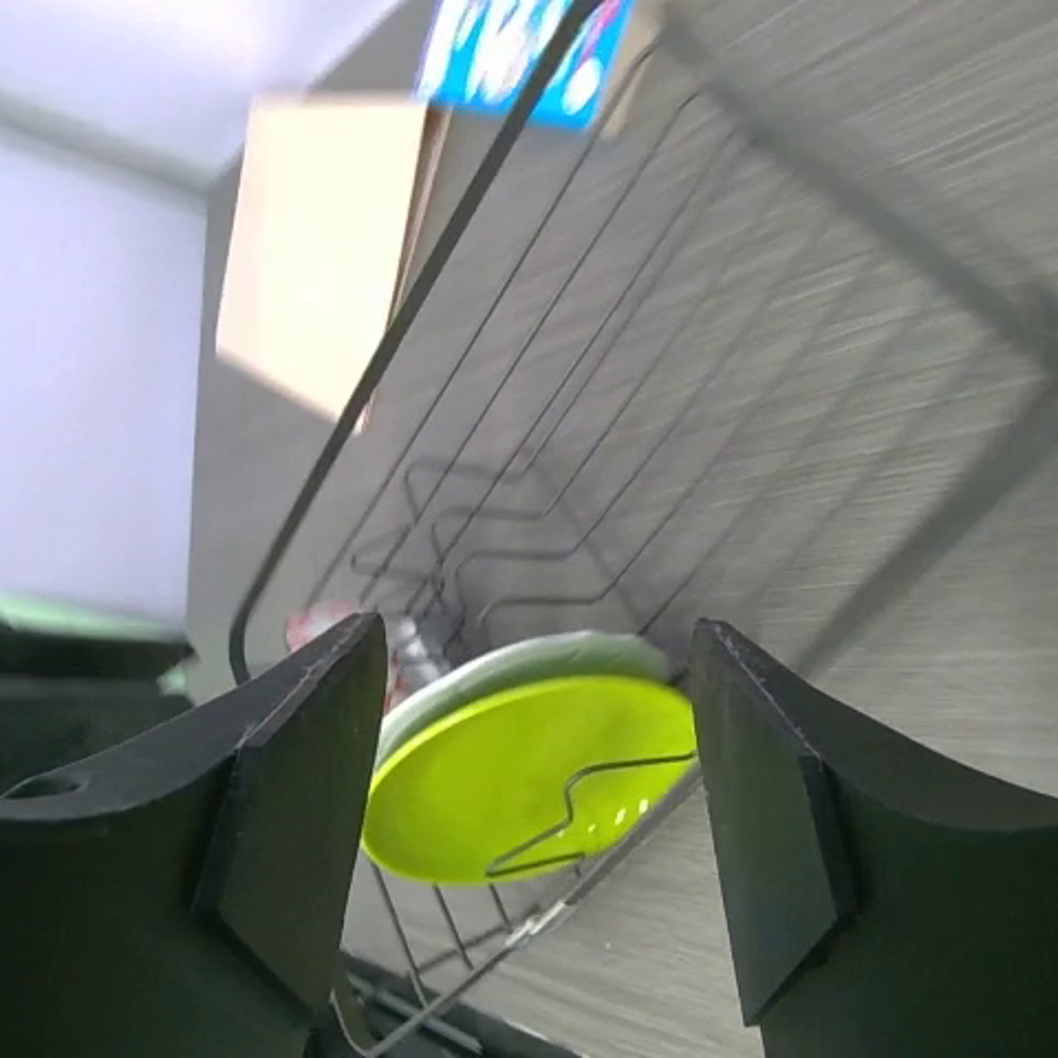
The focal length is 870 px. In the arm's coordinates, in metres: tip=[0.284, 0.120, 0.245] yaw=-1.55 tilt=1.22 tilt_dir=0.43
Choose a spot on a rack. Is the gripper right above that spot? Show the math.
Rack: pixel (686, 342)
Spot straight below the gripper: (1018, 658)
Error right in the image ≈ -0.139 m
Error up in the image ≈ 0.156 m
Image right, in the arm's axes = (cos(yaw), sin(yaw)) = (cos(-1.55), sin(-1.55)) = (0.021, -1.000)
Image up, in the arm's axes = (-sin(yaw), cos(yaw)) = (1.000, 0.021)
Move = error right · image right + error up · image up = -0.139 · (0.021, -1.000) + 0.156 · (1.000, 0.021) = (0.153, 0.142) m
Target = tip + move = (0.284, 0.120) + (0.153, 0.142) = (0.437, 0.262) m
Length of the move = √(0.153² + 0.142²) = 0.209 m
Lined up (within 0.02 m)? 0.209 ≥ 0.02, so no
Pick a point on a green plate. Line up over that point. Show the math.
Green plate: pixel (538, 660)
Spot straight below the gripper: (1018, 658)
Error right in the image ≈ -0.130 m
Error up in the image ≈ -0.001 m
Image right, in the arm's axes = (cos(yaw), sin(yaw)) = (cos(-1.55), sin(-1.55)) = (0.021, -1.000)
Image up, in the arm's axes = (-sin(yaw), cos(yaw)) = (1.000, 0.021)
Move = error right · image right + error up · image up = -0.130 · (0.021, -1.000) + (-0.001) · (1.000, 0.021) = (-0.004, 0.130) m
Target = tip + move = (0.284, 0.120) + (-0.004, 0.130) = (0.280, 0.250) m
Length of the move = √((-0.004)² + 0.130²) = 0.130 m
Lined up before moving (within 0.02 m)? 0.130 ≥ 0.02, so no
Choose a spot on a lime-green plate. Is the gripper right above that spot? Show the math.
Lime-green plate: pixel (474, 783)
Spot straight below the gripper: (1018, 658)
Error right in the image ≈ -0.173 m
Error up in the image ≈ -0.050 m
Image right, in the arm's axes = (cos(yaw), sin(yaw)) = (cos(-1.55), sin(-1.55)) = (0.021, -1.000)
Image up, in the arm's axes = (-sin(yaw), cos(yaw)) = (1.000, 0.021)
Move = error right · image right + error up · image up = -0.173 · (0.021, -1.000) + (-0.050) · (1.000, 0.021) = (-0.054, 0.172) m
Target = tip + move = (0.284, 0.120) + (-0.054, 0.172) = (0.230, 0.292) m
Length of the move = √((-0.054)² + 0.172²) = 0.180 m
Lined up (within 0.02 m)? 0.180 ≥ 0.02, so no
